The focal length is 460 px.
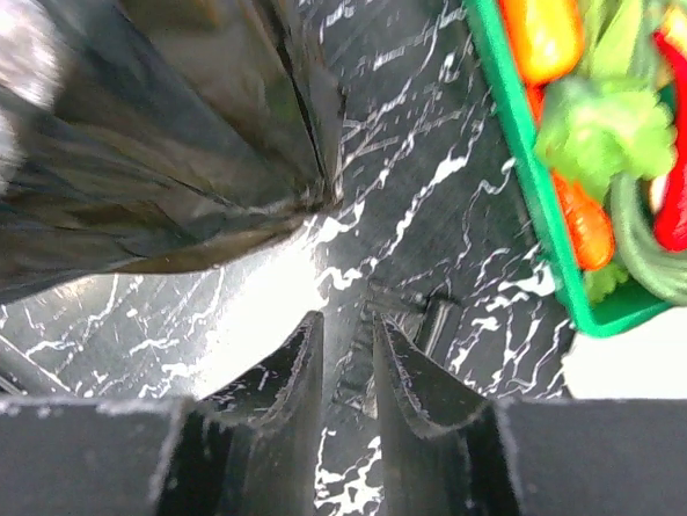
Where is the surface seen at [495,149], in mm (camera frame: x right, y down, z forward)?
(125, -90, 372)

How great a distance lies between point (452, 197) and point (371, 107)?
0.099m

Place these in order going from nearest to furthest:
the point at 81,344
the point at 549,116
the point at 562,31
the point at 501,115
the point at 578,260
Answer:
the point at 562,31 < the point at 549,116 < the point at 578,260 < the point at 501,115 < the point at 81,344

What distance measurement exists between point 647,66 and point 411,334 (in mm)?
269

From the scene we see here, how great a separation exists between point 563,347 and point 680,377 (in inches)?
4.08

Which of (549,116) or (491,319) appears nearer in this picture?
(549,116)

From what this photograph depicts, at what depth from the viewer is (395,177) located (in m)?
0.374

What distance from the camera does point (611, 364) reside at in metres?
0.327

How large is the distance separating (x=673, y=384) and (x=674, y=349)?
0.078ft

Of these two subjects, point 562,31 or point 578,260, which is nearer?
point 562,31

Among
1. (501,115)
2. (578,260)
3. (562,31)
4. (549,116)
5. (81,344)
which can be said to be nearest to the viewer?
(562,31)

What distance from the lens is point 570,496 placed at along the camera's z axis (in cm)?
3.0

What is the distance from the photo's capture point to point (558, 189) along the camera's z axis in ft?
1.055

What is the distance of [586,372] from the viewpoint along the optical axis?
0.354 metres

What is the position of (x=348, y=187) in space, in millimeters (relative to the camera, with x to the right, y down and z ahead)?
(4, -58, 375)

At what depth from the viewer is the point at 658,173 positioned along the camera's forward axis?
11.46 inches

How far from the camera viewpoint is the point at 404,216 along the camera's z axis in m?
0.378

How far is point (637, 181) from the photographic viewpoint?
0.337m

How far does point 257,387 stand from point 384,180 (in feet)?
1.002

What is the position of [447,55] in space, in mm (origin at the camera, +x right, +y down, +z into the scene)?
(84, -163, 363)

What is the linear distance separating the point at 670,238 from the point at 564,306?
0.316ft

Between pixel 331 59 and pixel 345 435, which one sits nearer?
pixel 331 59

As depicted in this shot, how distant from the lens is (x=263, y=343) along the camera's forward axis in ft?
1.282
